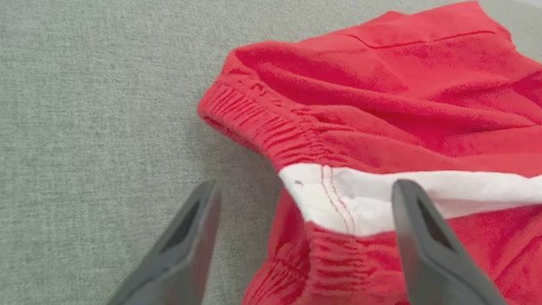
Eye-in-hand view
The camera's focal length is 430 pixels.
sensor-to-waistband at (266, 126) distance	14.9 cm
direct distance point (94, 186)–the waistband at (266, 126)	6.5 cm
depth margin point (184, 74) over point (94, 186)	4.5 cm
